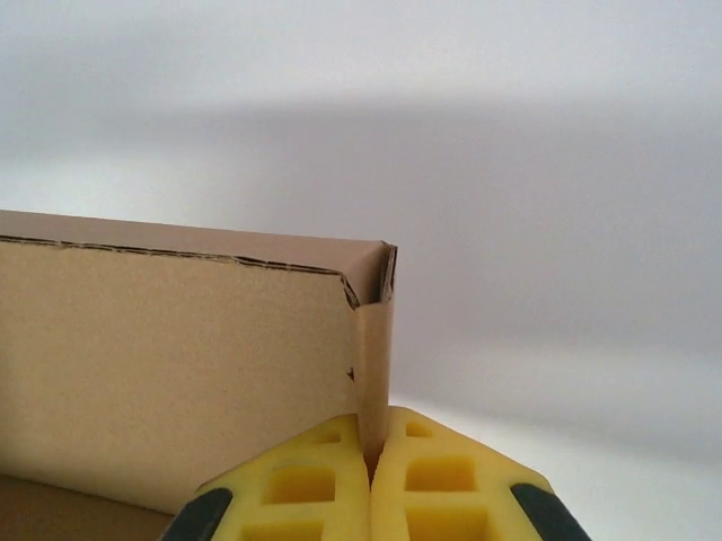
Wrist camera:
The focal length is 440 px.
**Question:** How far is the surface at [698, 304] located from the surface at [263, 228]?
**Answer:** around 205 mm

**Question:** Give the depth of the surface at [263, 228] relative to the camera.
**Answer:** around 244 mm

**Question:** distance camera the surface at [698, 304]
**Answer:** around 173 mm

